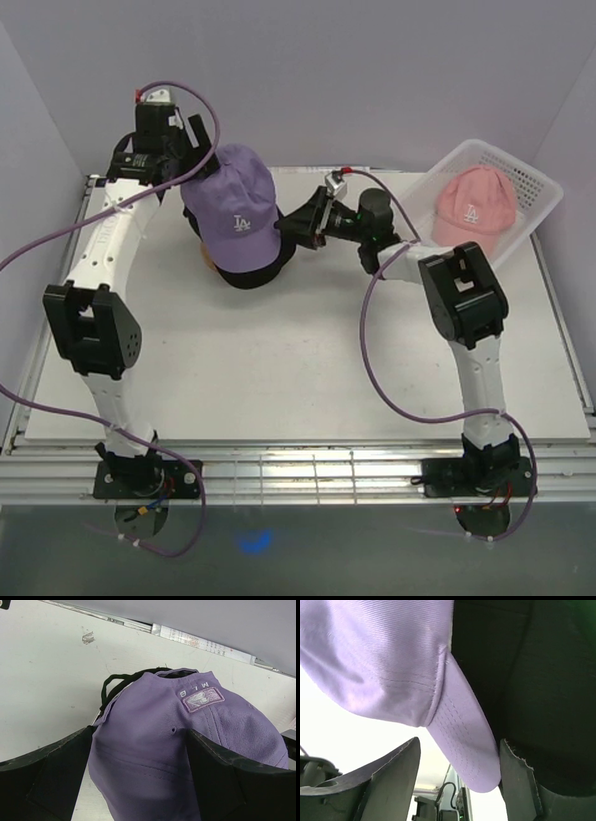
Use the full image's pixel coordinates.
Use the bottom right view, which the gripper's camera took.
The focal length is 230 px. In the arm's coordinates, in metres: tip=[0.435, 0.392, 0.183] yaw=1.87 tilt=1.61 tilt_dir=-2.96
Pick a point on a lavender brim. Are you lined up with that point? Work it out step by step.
Lavender brim: at (468, 749)
Going straight down, the gripper lands at: (462, 743)
Error right in the picture ≈ -0.004 m
Error up in the picture ≈ 0.000 m
Picture right, in the arm's axes = (cos(yaw), sin(yaw)) = (cos(1.87), sin(1.87)) = (-0.295, 0.956)
Picture up, in the arm's axes = (-sin(yaw), cos(yaw)) = (-0.956, -0.295)
Move = error right * picture right + error up * picture up = -0.004 * (-0.295, 0.956) + 0.000 * (-0.956, -0.295) = (0.001, -0.004) m
New position = tip + move = (0.435, 0.392) + (0.001, -0.004) = (0.436, 0.388) m
Length of the move = sqrt(0.001^2 + (-0.004)^2) = 0.004 m
Lined up (within 0.02 m)? 0.004 < 0.02, so yes
